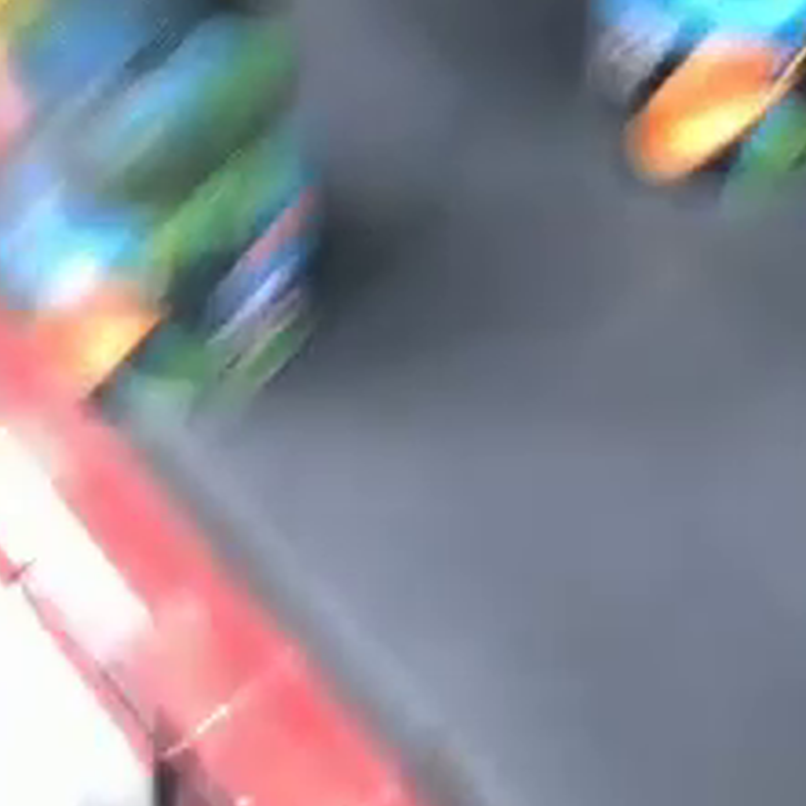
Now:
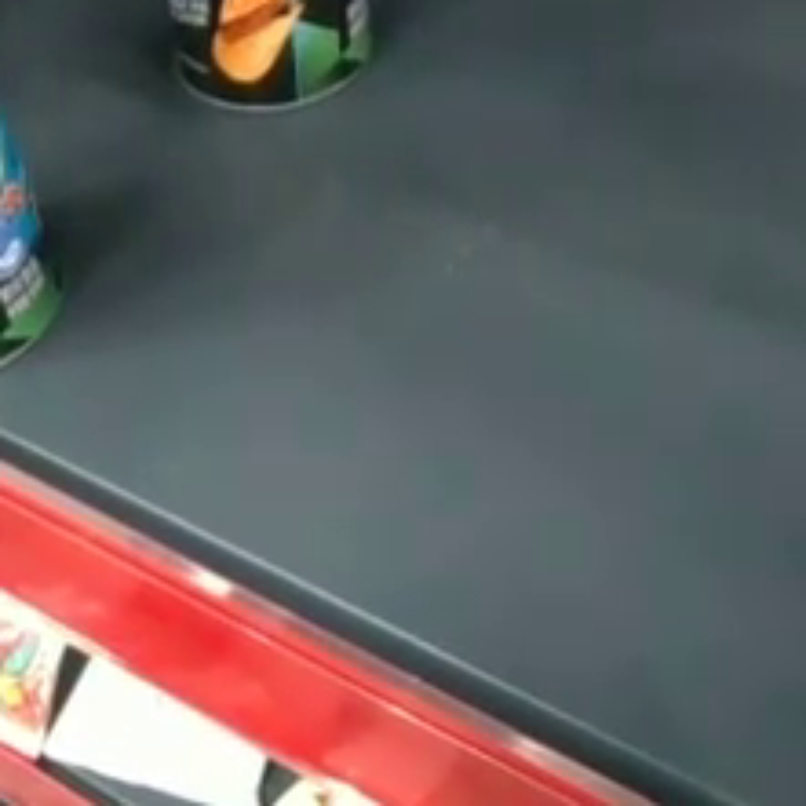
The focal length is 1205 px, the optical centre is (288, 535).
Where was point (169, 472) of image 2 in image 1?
[444, 690]
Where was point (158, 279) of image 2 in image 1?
[495, 402]
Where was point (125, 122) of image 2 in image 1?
[507, 156]
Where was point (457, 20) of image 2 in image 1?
out of view
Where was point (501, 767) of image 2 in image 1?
out of view
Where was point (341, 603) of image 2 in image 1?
out of view
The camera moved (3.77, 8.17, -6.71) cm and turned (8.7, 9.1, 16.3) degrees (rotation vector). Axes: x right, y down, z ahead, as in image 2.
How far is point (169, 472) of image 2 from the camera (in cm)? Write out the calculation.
In image 1: (444, 690)
Lens distortion: small
With the camera's turn undone = (444, 690) rotated by (-8.7, -9.1, -16.3) degrees = (320, 852)
Disparity in y = 852 - 472 = 380 px
Pixels from centre = 852 - 535 = 317 px
Depth = (focal length * move down - pixels from centre * move ahead) / disparity = (1205 * 8.17 - 317 * (-6.71)) / 380 = (9844.85 - (-2127.07)) / 380 = 11971.92 / 380 = 31.5 cm
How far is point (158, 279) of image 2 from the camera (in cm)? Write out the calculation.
In image 1: (495, 402)
Lens distortion: small
With the camera's turn undone = (495, 402) rotated by (-8.7, -9.1, -16.3) degrees = (284, 559)
Disparity in y = 559 - 279 = 280 px
Pixels from centre = 559 - 535 = 24 px
Depth = (focal length * move down - pixels from centre * move ahead) / disparity = (1205 * 8.17 - 24 * (-6.71)) / 280 = (9844.85 - (-161.04)) / 280 = 10005.89 / 280 = 35.7 cm
